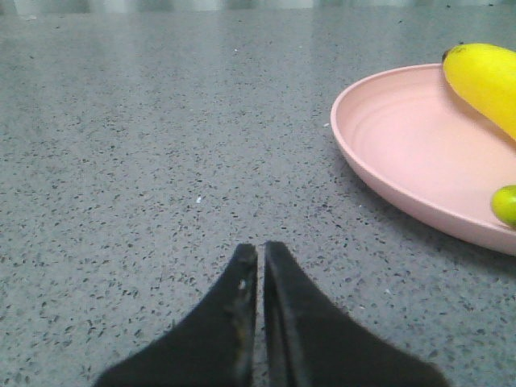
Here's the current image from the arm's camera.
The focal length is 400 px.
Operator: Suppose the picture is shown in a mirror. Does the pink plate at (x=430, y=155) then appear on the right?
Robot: no
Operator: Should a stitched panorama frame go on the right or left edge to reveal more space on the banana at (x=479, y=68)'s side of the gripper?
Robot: right
